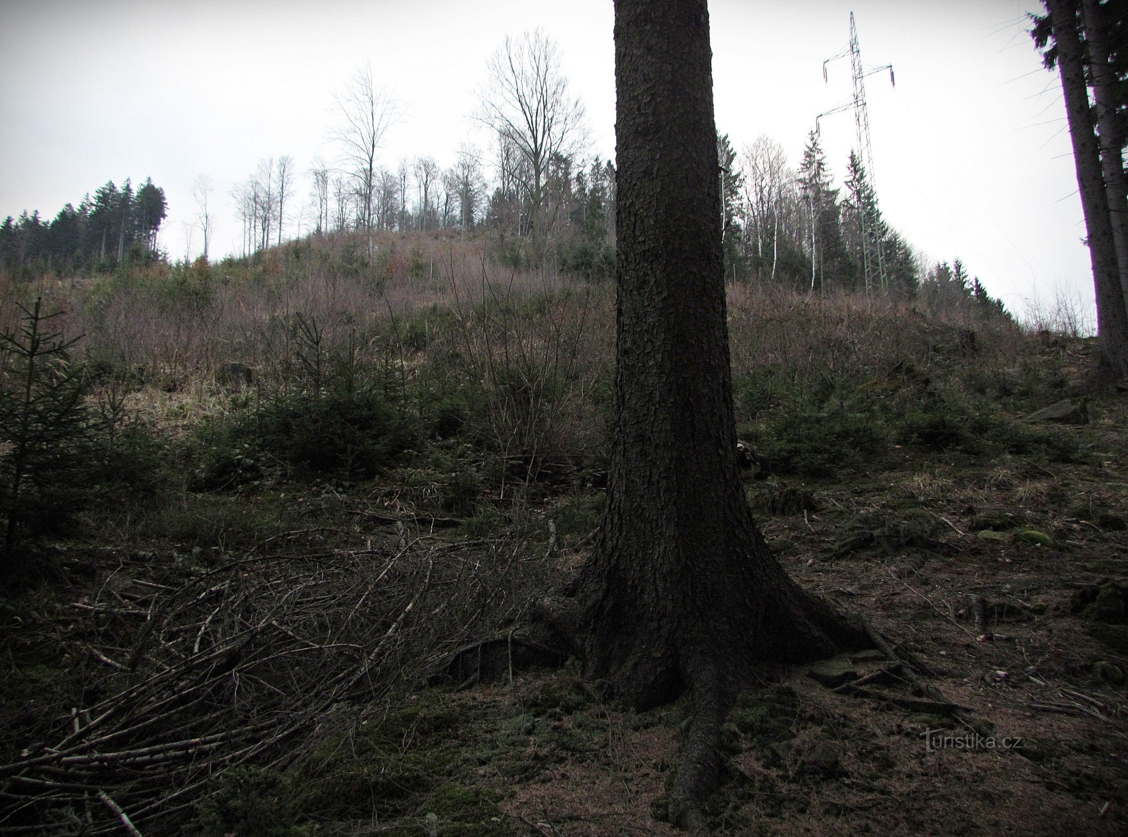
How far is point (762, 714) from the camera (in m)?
1.995
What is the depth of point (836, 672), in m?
2.236
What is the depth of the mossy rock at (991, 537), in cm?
368.6
